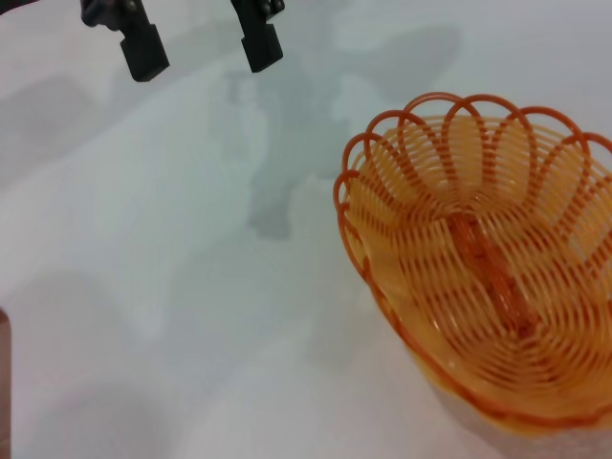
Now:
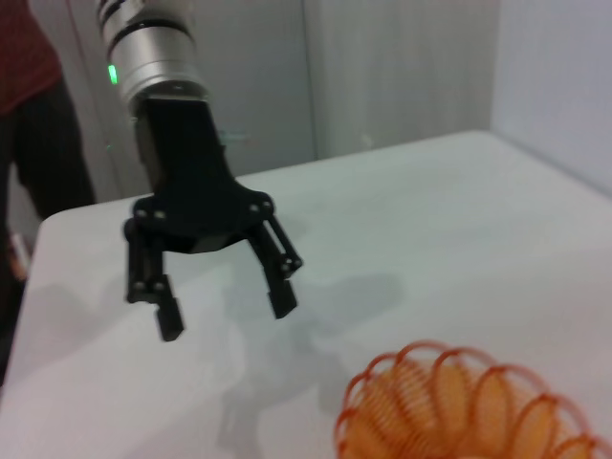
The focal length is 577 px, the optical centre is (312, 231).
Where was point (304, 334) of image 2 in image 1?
[298, 110]
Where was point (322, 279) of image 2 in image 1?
[315, 51]
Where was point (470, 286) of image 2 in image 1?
[487, 39]
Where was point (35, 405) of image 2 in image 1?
[14, 208]
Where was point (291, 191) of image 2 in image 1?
out of view
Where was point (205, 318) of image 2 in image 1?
[186, 105]
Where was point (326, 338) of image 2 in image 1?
[323, 113]
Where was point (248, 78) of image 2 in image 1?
out of view
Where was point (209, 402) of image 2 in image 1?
[200, 188]
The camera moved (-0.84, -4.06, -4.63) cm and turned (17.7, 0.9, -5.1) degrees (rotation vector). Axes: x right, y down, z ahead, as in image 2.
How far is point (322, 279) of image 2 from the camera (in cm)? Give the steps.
Match in image 1: (315, 51)
Lens distortion: small
Without the rotation = (315, 51) rotated by (-17.7, -0.9, 5.1) degrees = (313, 235)
Parallax in y = 235 - 279 = -44 px
Pixels from centre = 235 - 231 = 4 px
Depth = (focal length * move down - pixels from centre * move ahead) / parallax = (577 * (-4.06) - 4 * (-4.63)) / (-44) = (-2342.62 - (-18.52)) / (-44) = -2324.1 / (-44) = 52.8 cm
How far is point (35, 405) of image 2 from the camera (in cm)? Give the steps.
Match in image 1: (14, 208)
Lens distortion: small
Without the rotation = (14, 208) rotated by (-17.7, -0.9, 5.1) degrees = (-11, 362)
Parallax in x = -11 - 35 = -46 px
Pixels from centre = -11 - 312 = -323 px
Depth = (focal length * move right - pixels from centre * move ahead) / parallax = (577 * (-0.84) - (-323) * (-4.63)) / (-46) = (-484.68 - 1495.49) / (-46) = -1980.17 / (-46) = 43.0 cm
